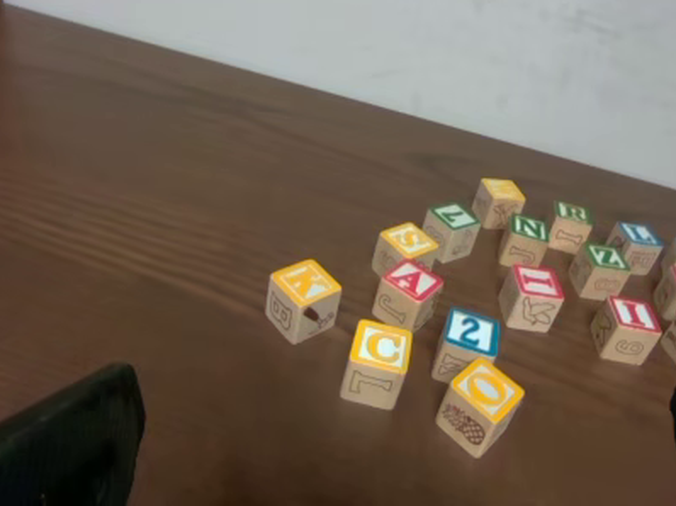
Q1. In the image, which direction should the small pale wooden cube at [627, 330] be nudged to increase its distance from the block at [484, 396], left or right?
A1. right

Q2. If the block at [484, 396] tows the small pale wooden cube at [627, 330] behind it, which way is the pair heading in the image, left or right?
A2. left

